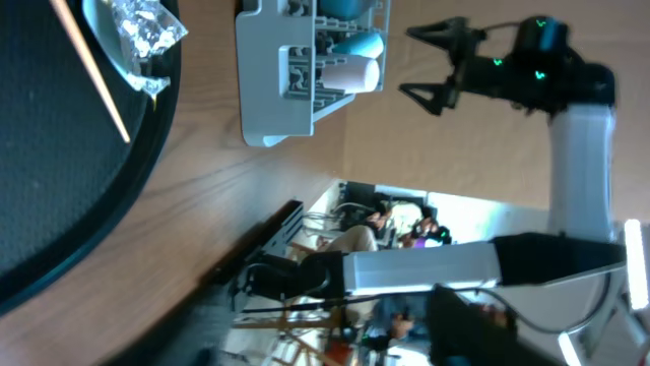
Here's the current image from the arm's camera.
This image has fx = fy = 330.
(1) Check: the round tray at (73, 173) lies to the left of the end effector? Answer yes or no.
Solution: Yes
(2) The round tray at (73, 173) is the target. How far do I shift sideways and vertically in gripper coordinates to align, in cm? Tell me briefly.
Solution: Move 18.8 cm left and 2.8 cm down.
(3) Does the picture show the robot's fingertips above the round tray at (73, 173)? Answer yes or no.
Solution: No.
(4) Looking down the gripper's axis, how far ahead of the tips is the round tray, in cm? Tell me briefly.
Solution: 15.0 cm in the pointing direction.
